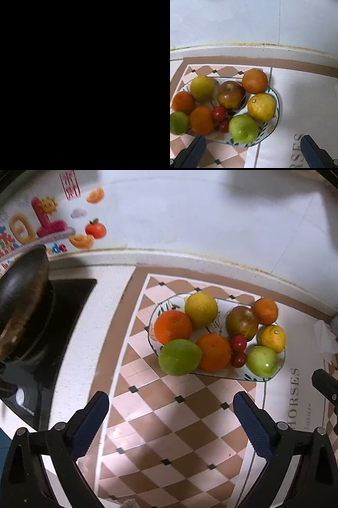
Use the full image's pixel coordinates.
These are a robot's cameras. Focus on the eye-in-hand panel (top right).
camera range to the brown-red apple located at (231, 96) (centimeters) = 24.1
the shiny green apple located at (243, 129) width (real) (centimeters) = 5.3
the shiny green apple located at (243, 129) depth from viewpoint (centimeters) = 21.2
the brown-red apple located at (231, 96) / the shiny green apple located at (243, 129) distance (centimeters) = 7.1
